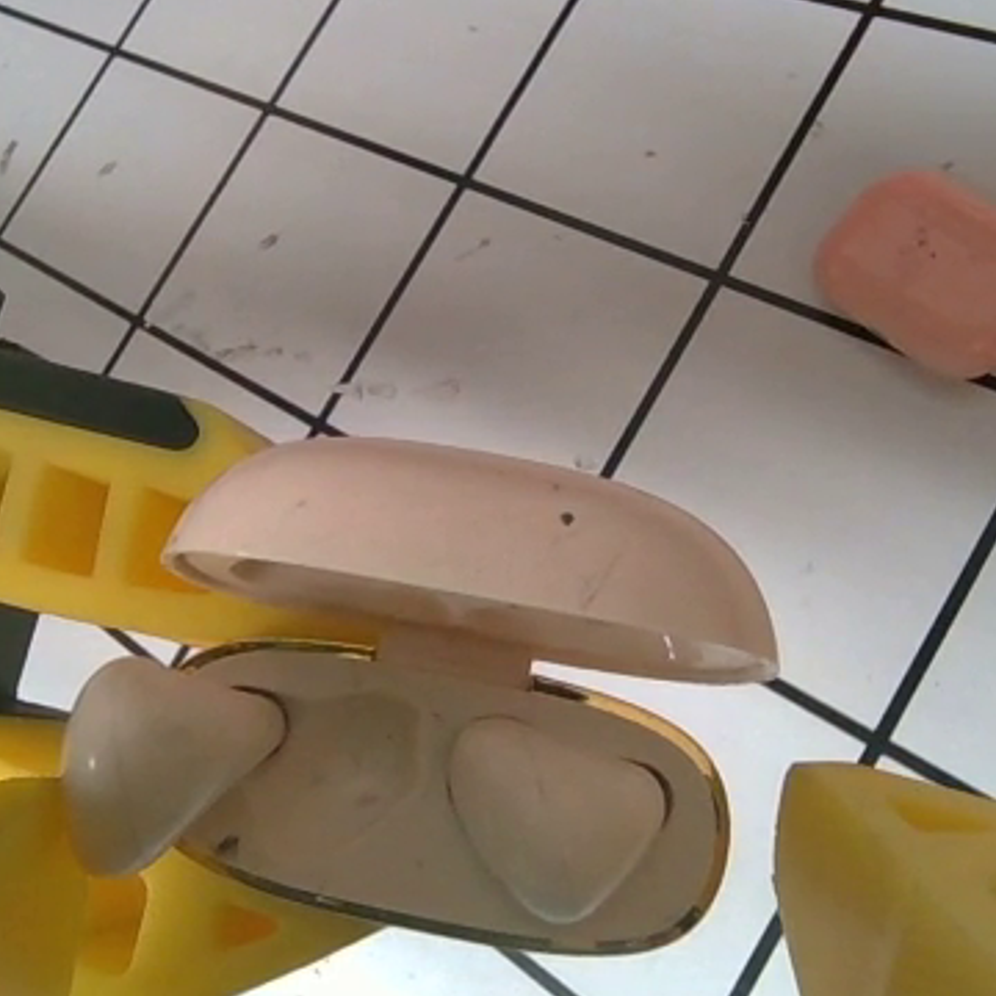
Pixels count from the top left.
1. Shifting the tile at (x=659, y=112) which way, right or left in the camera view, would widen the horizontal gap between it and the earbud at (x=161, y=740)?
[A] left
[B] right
B
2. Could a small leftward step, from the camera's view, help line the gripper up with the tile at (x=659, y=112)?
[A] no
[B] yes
A
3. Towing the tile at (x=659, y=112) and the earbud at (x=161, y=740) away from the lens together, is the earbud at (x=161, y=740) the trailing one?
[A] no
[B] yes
B
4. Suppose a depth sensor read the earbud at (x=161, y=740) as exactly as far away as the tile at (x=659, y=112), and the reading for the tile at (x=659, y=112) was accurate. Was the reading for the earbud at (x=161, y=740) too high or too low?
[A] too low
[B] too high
B
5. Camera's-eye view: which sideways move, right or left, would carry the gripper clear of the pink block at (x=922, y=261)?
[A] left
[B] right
A
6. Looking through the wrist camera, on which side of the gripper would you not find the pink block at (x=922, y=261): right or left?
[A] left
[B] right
A
